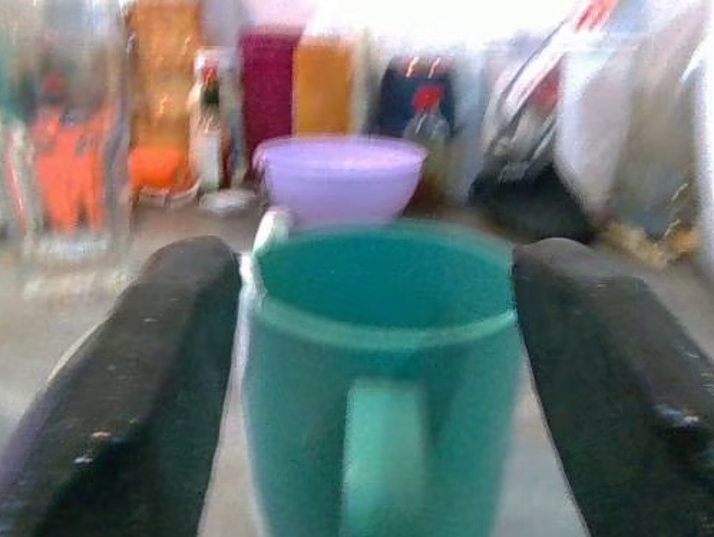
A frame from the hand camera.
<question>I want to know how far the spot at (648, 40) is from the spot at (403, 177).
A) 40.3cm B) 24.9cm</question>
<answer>B</answer>
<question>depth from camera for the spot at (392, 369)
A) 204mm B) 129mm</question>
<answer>B</answer>
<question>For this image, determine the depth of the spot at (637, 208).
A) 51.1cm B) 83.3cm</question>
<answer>A</answer>
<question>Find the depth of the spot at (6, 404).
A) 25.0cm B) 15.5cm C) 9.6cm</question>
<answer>A</answer>
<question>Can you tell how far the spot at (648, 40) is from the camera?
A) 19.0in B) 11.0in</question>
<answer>A</answer>
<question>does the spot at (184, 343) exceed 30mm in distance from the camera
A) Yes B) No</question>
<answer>A</answer>
